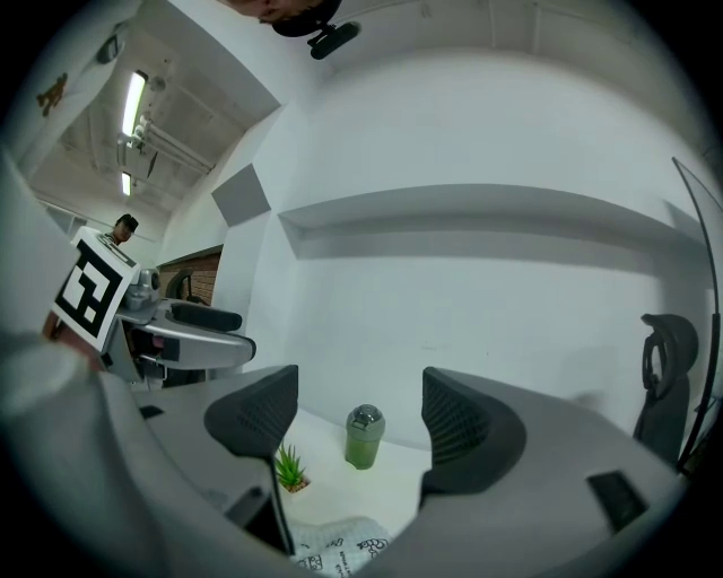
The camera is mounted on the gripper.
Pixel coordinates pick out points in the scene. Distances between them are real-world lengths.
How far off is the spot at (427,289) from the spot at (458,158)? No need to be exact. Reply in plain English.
It's about 40 cm.
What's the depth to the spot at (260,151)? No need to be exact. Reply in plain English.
Estimated at 51 cm.
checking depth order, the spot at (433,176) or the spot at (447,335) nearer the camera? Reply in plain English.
The nearer one is the spot at (433,176).
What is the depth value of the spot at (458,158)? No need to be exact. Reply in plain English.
It's about 38 cm away.
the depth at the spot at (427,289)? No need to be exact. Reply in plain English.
51 cm.
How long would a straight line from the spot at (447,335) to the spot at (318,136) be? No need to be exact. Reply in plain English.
They're about 102 cm apart.
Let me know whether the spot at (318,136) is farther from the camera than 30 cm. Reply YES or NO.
YES
